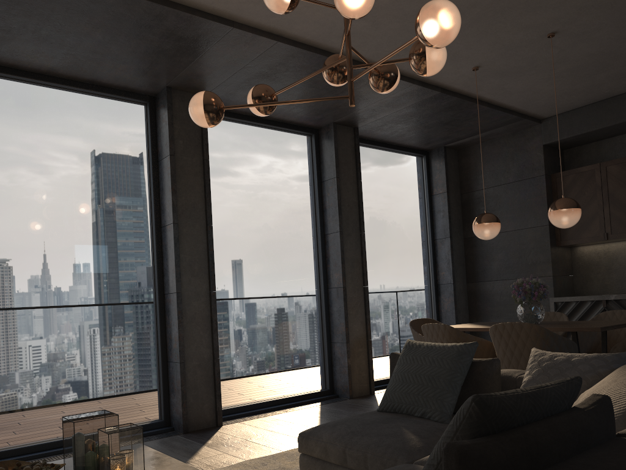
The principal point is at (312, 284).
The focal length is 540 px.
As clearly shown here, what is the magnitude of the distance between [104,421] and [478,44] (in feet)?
12.9

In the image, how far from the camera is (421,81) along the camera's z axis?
504cm

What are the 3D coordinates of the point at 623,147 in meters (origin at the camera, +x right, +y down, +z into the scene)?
(3.52, -1.56, 6.13)

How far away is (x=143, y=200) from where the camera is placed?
15.8 ft

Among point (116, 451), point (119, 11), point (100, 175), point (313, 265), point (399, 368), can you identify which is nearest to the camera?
point (116, 451)

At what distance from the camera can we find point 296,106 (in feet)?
17.6

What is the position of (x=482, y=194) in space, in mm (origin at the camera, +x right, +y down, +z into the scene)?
(2206, -1172, 7022)

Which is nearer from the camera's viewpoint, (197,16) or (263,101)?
(263,101)

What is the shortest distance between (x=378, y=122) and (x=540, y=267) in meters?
2.57

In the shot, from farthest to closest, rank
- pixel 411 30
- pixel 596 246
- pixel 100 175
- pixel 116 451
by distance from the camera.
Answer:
pixel 596 246 → pixel 100 175 → pixel 411 30 → pixel 116 451

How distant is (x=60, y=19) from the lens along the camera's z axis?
3563 mm

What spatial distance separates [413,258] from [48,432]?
4630 millimetres

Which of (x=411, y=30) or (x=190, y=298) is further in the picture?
(x=190, y=298)

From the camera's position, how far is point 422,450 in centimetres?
249

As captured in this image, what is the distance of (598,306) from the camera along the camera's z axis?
584cm

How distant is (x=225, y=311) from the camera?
17.2 ft

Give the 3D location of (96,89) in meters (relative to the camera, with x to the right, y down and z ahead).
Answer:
(-1.84, -1.66, 4.58)

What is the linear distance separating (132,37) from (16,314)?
224 cm

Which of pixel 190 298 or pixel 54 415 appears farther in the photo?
pixel 190 298

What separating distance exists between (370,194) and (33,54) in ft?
12.6

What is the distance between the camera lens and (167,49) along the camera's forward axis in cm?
405

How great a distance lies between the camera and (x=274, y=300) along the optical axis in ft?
18.5

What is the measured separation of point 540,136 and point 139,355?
5.12 meters
